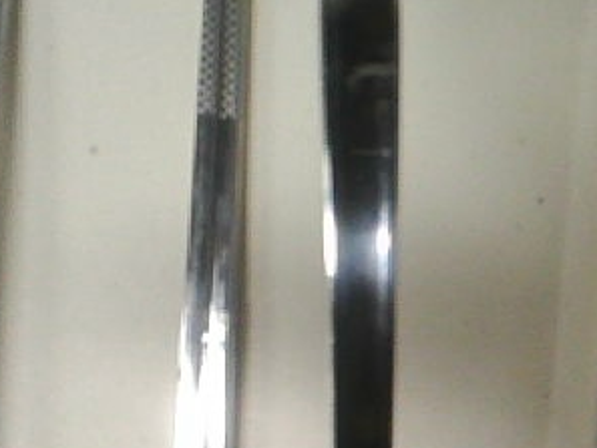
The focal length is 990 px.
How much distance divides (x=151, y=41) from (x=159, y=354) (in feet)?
0.196

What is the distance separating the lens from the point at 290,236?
0.617 feet

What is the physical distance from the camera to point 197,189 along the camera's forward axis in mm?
189

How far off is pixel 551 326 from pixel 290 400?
5.2 centimetres

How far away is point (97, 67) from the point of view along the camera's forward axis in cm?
19.3

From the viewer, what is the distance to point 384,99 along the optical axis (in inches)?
3.24

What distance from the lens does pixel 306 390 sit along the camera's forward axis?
0.190 m

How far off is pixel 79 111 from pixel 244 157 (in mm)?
33

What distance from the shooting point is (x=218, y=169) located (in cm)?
18.8

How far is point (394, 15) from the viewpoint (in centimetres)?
8.0

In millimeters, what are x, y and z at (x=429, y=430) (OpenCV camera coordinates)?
(25, 39, 185)

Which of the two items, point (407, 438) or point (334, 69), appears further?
point (407, 438)

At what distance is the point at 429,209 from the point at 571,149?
0.028 metres

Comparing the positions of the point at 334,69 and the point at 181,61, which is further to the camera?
the point at 181,61

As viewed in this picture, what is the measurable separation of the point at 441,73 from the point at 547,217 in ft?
0.107

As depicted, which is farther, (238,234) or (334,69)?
(238,234)

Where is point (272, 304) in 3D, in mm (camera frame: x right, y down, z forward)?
(-5, 15, 190)

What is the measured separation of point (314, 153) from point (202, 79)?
0.082ft

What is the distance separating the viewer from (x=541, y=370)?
18.0 centimetres

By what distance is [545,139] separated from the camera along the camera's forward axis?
178mm

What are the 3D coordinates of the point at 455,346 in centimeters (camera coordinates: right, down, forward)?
(2.9, 2.3, 18.3)
